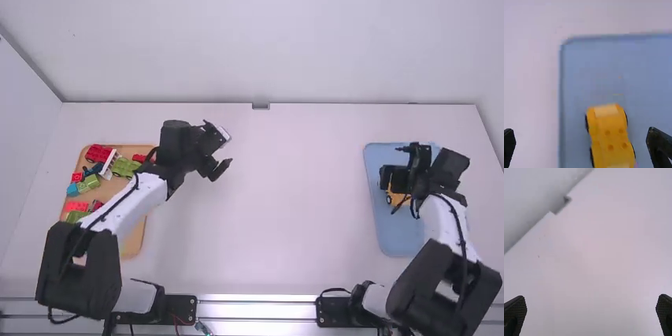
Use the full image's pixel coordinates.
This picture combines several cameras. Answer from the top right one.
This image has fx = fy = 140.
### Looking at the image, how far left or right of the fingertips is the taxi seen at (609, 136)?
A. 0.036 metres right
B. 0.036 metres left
A.

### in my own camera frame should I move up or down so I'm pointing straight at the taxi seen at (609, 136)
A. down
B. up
A.

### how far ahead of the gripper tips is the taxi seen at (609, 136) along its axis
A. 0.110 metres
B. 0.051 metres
B.

